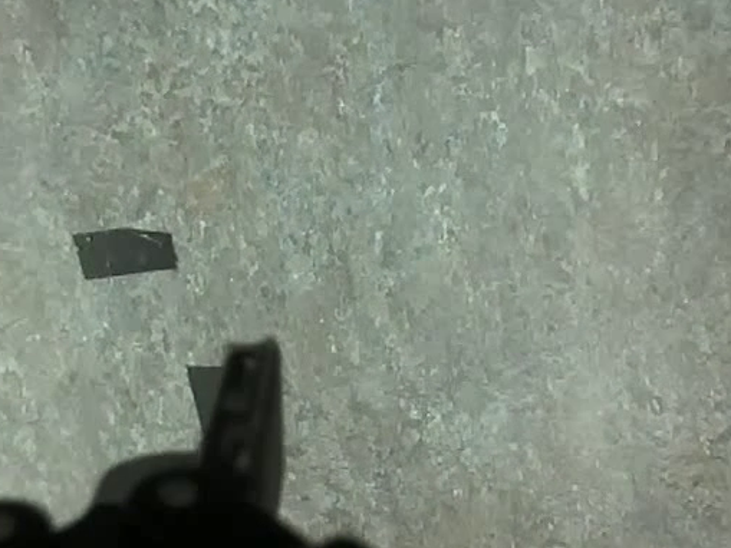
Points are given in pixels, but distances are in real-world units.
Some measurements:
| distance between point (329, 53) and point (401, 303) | 25.0 centimeters |
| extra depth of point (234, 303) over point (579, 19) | 14.7 centimeters |
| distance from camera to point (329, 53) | 92.8 centimeters |
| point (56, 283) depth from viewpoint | 105.4 centimeters |
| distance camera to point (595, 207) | 95.7 centimeters |
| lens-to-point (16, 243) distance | 104.1 centimeters |
